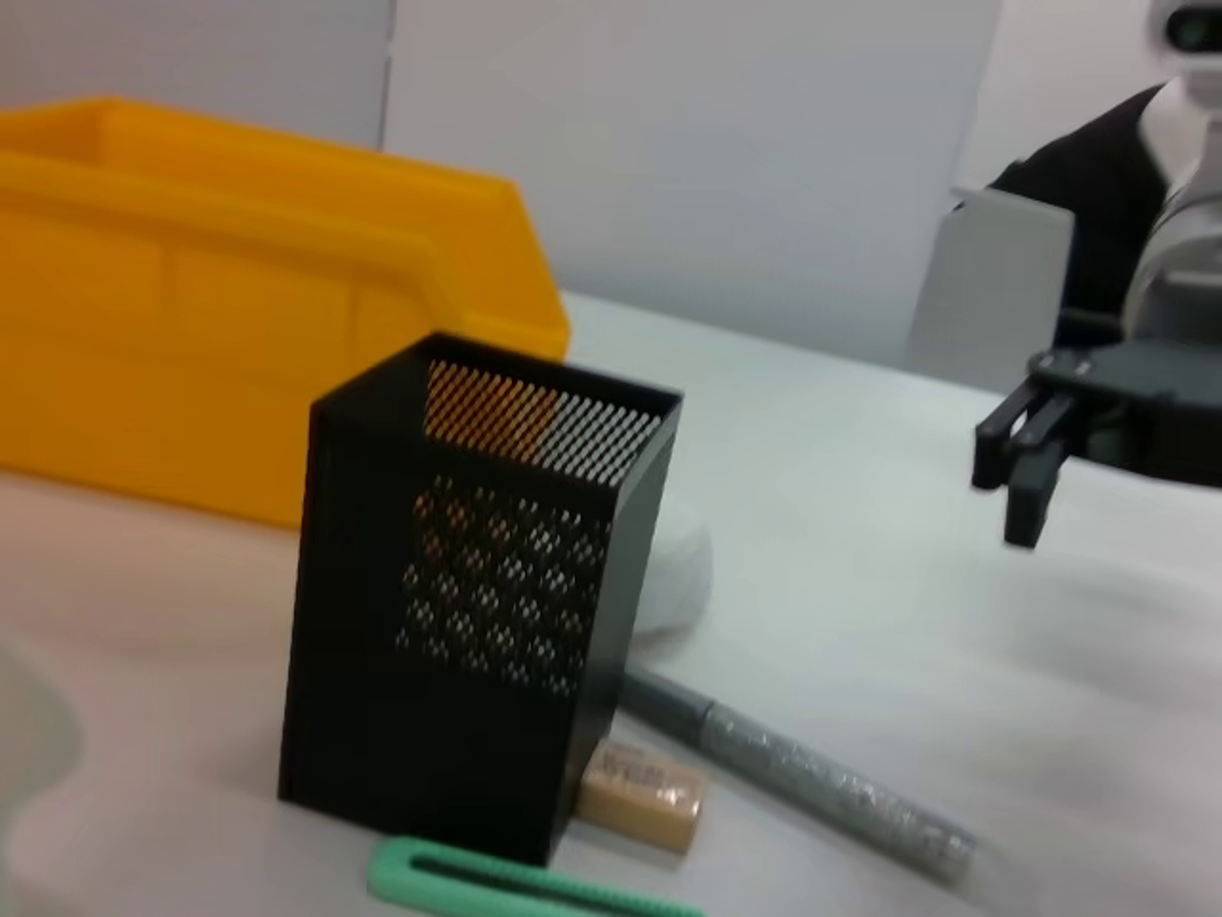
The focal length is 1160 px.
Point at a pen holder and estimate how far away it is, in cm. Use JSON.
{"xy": [480, 633], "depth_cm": 27.4}
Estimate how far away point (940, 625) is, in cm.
46.0
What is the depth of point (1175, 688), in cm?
45.0
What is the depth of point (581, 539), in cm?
25.7
